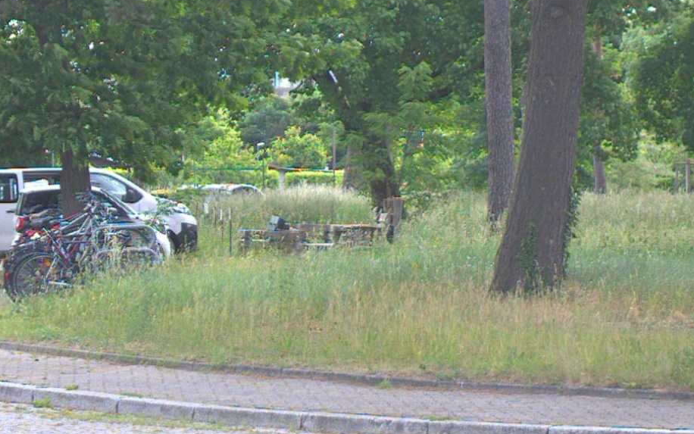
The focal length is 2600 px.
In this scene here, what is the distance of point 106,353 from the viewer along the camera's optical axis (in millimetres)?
21424

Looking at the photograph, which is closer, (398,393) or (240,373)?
(398,393)

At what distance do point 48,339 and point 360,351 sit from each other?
378cm

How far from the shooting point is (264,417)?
17.3 meters

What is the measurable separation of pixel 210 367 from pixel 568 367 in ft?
10.6

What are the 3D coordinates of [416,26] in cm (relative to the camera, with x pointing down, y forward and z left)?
(-431, 5917, -158)

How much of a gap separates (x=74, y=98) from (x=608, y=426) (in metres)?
21.2

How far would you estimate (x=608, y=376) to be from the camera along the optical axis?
59.1ft

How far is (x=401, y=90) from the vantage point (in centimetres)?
6066

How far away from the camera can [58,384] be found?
62.9 ft

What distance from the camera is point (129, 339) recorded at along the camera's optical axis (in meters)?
21.9

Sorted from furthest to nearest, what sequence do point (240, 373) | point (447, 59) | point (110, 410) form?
point (447, 59)
point (240, 373)
point (110, 410)

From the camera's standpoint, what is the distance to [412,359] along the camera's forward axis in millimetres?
19379

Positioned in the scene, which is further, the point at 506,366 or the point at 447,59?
the point at 447,59

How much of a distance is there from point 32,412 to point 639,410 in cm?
421

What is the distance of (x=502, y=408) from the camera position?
1738cm

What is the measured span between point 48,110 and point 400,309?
52.5 ft

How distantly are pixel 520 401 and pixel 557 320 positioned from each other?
5.17 metres

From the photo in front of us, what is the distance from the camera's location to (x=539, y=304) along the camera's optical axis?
23.8 m

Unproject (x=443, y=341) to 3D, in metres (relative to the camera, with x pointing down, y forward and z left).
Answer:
(0.96, 20.05, -0.74)

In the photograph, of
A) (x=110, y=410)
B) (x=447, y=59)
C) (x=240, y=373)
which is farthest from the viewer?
(x=447, y=59)

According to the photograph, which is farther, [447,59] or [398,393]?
[447,59]

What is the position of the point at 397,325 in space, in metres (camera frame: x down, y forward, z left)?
(0.93, 22.48, -0.43)
